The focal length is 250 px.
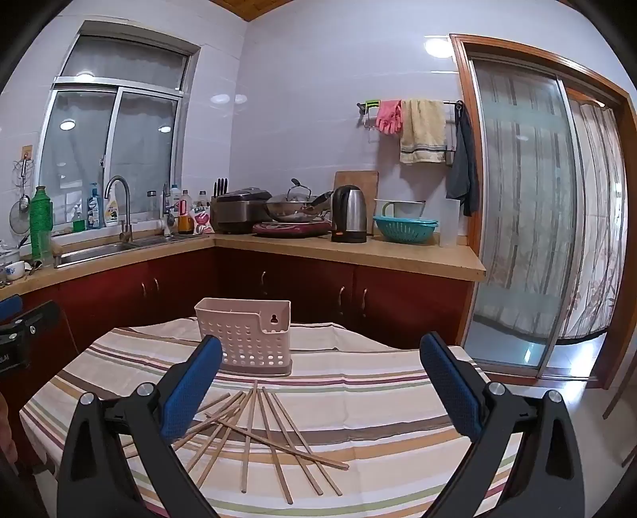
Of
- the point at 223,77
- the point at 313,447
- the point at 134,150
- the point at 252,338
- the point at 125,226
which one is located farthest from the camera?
the point at 223,77

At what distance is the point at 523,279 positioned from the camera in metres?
1.080

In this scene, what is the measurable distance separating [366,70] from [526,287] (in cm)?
160.7

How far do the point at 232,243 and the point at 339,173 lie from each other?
2.320 ft

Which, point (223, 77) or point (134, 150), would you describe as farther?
point (223, 77)

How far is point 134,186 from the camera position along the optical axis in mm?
1224

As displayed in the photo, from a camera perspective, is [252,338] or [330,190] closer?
[252,338]

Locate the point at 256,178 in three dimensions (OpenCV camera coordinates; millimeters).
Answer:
(-451, -647, 1621)

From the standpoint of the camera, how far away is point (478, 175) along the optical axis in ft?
3.076

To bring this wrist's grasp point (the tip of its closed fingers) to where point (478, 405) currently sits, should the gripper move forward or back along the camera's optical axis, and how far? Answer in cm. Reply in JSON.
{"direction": "back", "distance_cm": 7.0}

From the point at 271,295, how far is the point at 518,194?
1.461m

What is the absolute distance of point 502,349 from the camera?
3.985 ft

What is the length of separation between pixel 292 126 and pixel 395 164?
73.8cm

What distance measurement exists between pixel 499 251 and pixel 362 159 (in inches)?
37.73

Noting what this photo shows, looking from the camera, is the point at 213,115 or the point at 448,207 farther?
the point at 213,115

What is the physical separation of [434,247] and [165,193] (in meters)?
1.508

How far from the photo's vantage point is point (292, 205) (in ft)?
3.581

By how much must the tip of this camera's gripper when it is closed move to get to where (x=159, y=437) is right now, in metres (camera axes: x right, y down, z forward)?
(-0.045, 0.010, -0.086)

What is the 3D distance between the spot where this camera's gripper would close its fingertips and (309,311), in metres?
0.788

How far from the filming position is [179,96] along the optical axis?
1.252m

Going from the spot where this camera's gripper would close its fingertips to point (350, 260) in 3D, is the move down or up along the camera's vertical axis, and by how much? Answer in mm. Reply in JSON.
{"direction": "up", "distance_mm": 63}

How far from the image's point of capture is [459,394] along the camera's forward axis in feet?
0.226

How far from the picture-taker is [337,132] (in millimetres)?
1274

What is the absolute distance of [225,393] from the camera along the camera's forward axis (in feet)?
1.279

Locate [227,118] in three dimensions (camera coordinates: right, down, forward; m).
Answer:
(-0.742, -1.219, 1.598)

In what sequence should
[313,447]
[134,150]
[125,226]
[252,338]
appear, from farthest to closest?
[134,150] → [125,226] → [252,338] → [313,447]

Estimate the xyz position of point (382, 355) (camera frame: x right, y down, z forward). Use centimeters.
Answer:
(14.5, 20.0, 53.1)
